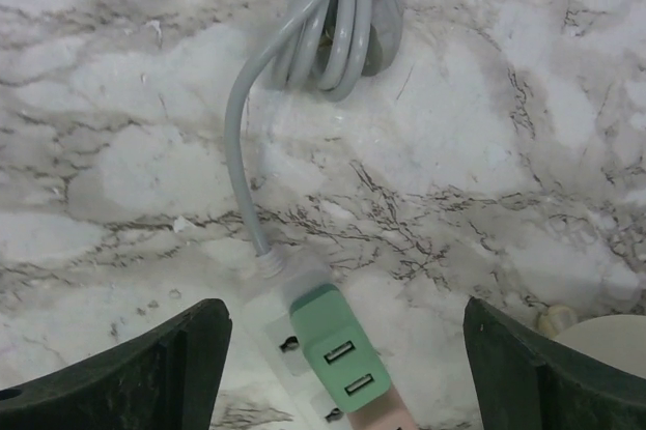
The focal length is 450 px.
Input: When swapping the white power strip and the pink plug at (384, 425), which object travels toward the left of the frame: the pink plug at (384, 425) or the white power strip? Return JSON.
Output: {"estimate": "the pink plug"}
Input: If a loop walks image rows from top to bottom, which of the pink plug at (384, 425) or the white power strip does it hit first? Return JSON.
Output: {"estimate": "the white power strip"}
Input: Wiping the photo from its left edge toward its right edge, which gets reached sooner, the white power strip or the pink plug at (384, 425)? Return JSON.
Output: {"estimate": "the white power strip"}
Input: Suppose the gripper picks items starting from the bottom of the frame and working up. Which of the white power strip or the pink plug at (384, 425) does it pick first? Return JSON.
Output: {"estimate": "the pink plug"}
